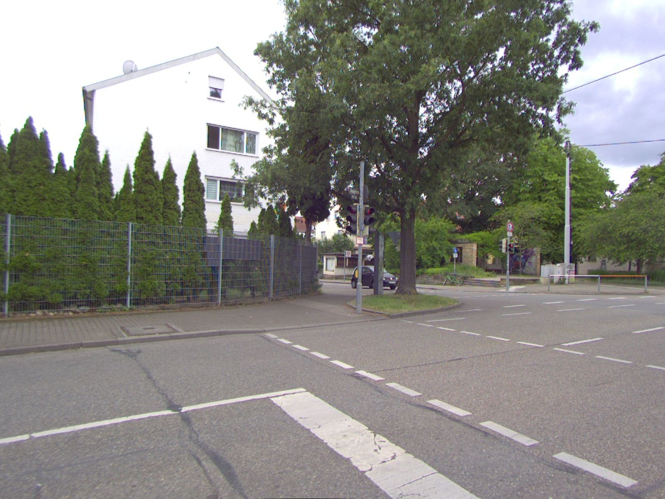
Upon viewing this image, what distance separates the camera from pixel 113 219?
9.84 metres

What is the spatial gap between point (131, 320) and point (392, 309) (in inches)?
266

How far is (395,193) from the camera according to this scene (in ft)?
49.1

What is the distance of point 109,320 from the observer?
26.6 feet

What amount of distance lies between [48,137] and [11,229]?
2264mm

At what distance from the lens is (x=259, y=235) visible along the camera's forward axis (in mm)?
13992

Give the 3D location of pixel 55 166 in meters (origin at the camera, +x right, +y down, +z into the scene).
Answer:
(-6.44, -1.84, 9.16)

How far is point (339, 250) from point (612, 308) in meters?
34.7

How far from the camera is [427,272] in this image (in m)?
34.7

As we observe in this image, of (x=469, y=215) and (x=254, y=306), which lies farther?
(x=469, y=215)

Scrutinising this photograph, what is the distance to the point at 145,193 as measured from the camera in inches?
403

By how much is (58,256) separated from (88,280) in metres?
0.81

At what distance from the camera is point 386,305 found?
40.3ft

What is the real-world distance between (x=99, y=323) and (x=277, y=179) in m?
8.64

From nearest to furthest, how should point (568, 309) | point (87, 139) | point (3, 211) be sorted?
point (3, 211) → point (87, 139) → point (568, 309)

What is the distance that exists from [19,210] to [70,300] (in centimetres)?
220

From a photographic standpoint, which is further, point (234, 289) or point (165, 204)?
point (234, 289)

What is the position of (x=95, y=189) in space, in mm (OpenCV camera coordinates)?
(-5758, -1398, 9636)

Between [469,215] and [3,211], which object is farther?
[469,215]

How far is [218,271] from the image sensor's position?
37.9ft

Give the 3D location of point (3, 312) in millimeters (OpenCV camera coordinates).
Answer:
(-6989, 1289, 8303)

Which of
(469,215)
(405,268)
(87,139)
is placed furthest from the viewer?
(469,215)

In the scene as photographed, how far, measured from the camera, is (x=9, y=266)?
8.43 metres
